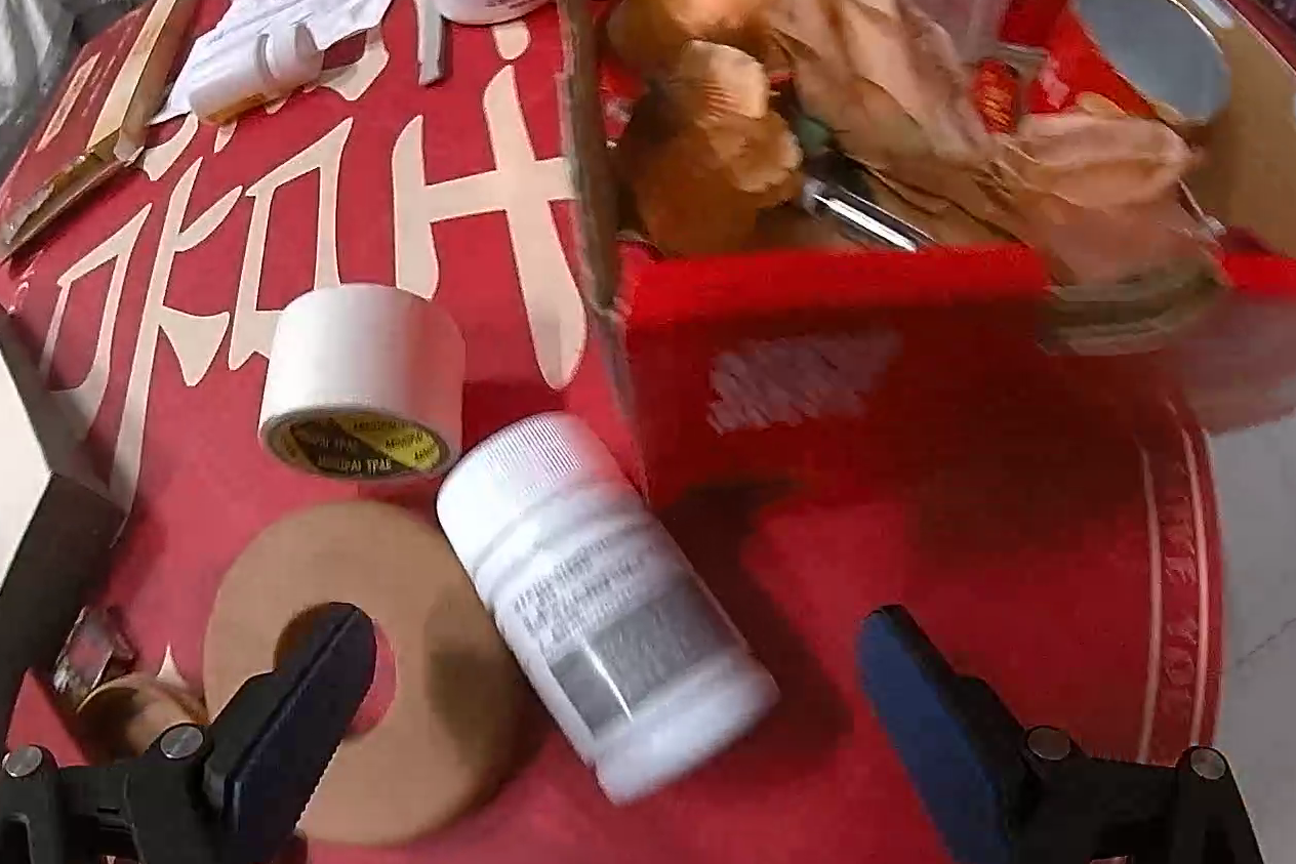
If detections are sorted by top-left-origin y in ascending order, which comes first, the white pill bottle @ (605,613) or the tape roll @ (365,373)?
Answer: the tape roll
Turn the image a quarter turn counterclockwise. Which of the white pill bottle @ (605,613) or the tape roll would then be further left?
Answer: the tape roll
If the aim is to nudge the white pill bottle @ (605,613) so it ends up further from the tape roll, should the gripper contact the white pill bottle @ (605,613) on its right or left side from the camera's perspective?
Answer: left
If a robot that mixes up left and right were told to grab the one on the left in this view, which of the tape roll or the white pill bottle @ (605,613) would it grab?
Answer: the white pill bottle
